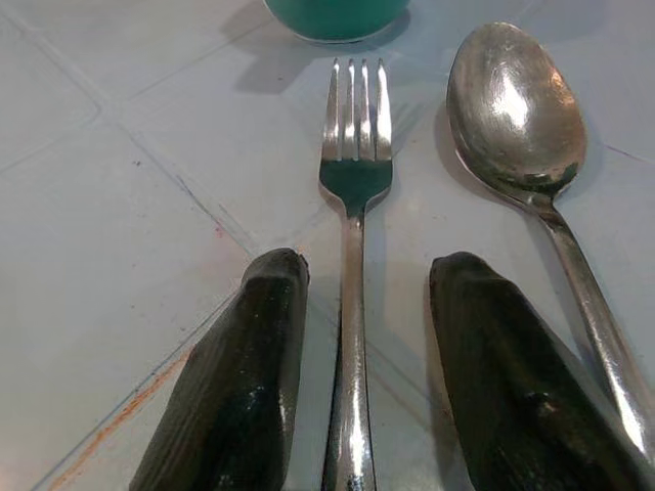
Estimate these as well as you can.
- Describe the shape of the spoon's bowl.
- The spoon's bowl is a rounded oval.
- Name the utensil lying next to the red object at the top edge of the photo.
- The object at the top is green, not red; the fork is nearest it.
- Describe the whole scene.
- A metal fork and a metal spoon lie on a pale, marked surface with thin lines and an orange streak. Two dark gripper fingers reach in from the bottom on either side of the fork's handle. The base of a green object is partly visible at the top edge.
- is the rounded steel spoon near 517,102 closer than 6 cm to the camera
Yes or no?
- No
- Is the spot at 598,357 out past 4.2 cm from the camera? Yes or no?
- Yes
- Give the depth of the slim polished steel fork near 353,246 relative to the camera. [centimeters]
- Around 11.5 cm
